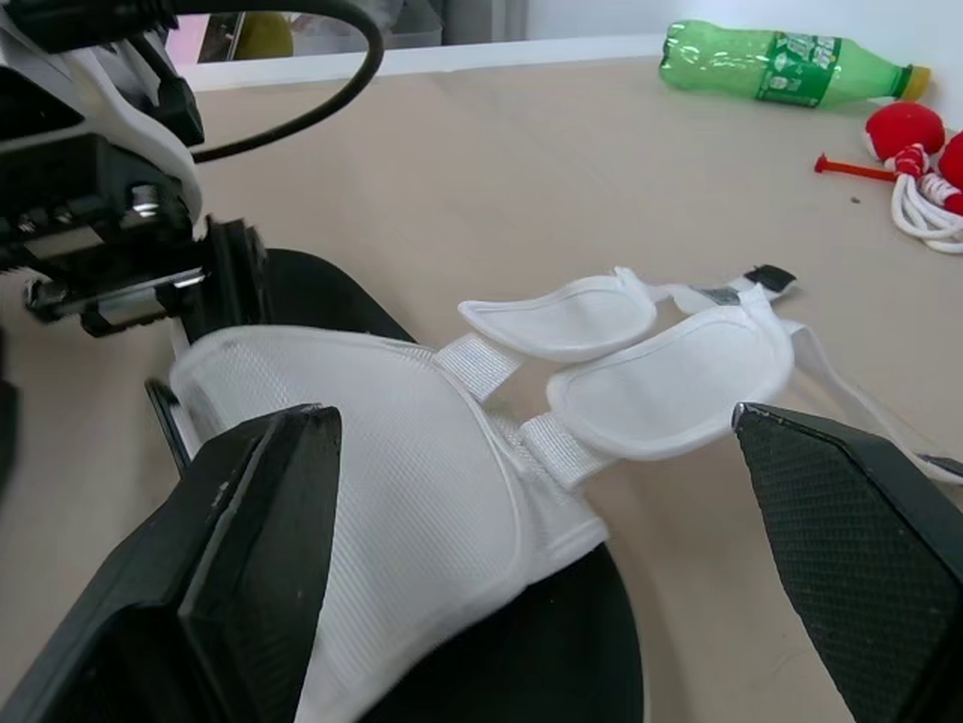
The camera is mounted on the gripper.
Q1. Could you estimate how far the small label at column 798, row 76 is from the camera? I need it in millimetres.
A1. 537 millimetres

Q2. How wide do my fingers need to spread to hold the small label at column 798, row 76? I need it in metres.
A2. 0.055 metres

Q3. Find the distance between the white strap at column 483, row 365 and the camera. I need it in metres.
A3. 0.201 metres

